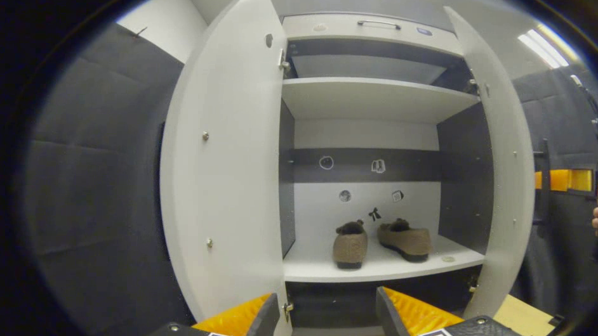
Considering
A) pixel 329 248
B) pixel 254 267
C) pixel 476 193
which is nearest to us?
pixel 254 267

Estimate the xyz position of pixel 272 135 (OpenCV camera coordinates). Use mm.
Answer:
(-49, -69, 366)

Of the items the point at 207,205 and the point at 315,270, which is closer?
the point at 207,205

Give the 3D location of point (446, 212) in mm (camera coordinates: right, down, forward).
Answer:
(476, 151, 514)

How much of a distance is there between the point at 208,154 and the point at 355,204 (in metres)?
0.543

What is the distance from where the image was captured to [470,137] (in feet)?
1.275

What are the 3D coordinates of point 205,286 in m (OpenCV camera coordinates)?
(-0.085, 0.111, 0.133)

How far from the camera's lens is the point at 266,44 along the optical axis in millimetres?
296

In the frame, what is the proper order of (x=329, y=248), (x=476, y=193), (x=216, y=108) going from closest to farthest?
(x=216, y=108)
(x=476, y=193)
(x=329, y=248)

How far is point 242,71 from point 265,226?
257mm

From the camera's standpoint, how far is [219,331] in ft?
0.229

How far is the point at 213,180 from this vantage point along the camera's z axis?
17.6 centimetres

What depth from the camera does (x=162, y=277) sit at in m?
0.649

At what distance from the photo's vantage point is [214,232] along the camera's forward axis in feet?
0.550

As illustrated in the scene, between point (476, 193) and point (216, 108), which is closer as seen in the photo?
point (216, 108)

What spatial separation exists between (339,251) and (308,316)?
10.61 inches

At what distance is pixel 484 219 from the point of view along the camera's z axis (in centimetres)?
31.3

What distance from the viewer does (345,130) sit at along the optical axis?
653 mm

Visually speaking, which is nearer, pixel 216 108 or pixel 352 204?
pixel 216 108

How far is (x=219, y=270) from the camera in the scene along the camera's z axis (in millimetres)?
161

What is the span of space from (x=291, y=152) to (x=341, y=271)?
1.321ft

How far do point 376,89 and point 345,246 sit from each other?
41.1cm

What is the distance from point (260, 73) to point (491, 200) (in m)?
0.550
